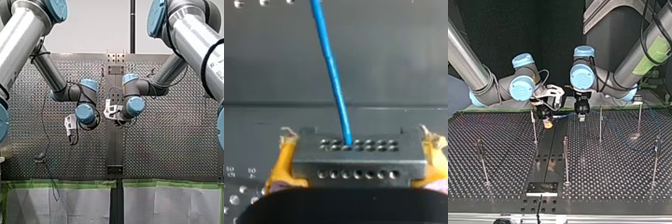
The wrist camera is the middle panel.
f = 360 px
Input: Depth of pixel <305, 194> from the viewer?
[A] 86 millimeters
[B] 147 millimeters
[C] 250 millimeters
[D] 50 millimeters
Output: [A]
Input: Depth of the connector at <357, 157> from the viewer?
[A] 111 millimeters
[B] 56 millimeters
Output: [A]
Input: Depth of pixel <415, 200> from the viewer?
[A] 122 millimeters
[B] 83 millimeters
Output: [B]
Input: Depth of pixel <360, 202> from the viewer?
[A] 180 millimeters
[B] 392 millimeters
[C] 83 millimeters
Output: [C]
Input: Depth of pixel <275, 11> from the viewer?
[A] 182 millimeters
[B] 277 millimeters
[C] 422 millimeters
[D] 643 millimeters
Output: [B]
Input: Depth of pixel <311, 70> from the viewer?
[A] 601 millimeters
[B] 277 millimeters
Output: [B]
